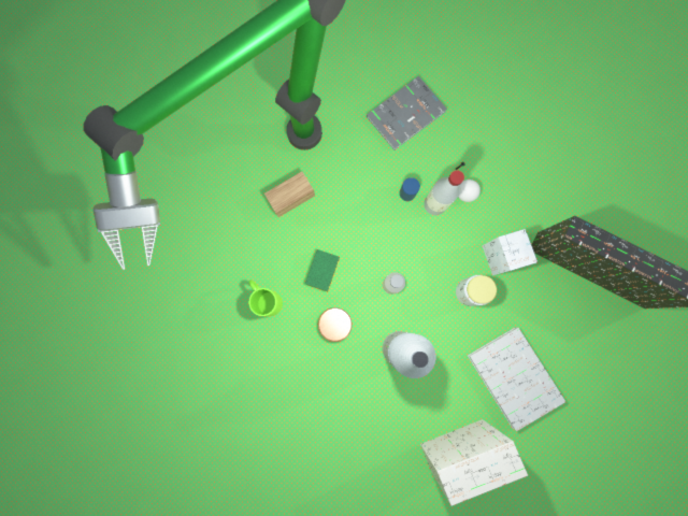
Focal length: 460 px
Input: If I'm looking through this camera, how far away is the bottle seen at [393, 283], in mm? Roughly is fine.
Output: 1076 mm
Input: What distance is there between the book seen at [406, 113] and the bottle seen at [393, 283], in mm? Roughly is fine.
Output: 474 mm
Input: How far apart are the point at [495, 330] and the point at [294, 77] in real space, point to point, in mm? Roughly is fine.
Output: 769 mm
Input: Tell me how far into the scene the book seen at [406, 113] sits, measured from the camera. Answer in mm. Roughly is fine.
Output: 1235 mm
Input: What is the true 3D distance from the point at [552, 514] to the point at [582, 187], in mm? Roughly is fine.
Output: 806 mm
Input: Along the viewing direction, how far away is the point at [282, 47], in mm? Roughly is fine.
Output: 1275 mm
